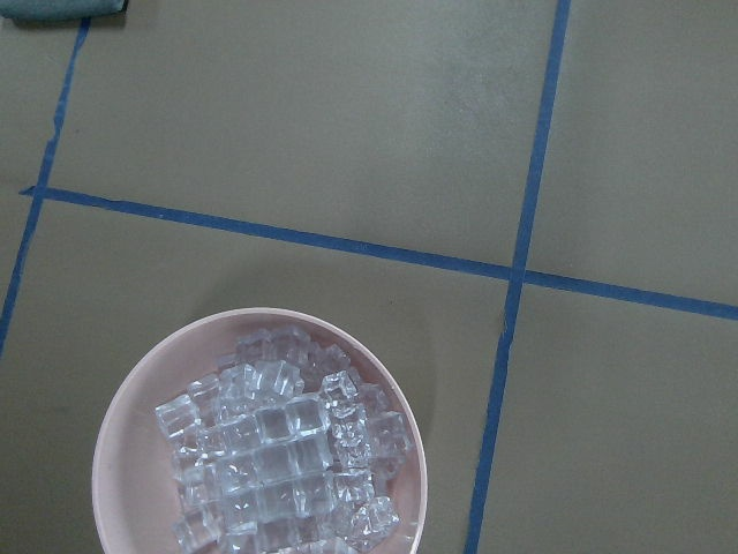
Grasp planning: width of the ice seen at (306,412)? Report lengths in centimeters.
2.5 centimeters
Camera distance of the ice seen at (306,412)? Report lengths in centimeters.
34.6 centimeters
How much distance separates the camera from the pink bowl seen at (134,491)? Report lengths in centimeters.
34.9 centimeters
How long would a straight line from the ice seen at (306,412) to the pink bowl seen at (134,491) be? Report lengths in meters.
0.125 meters
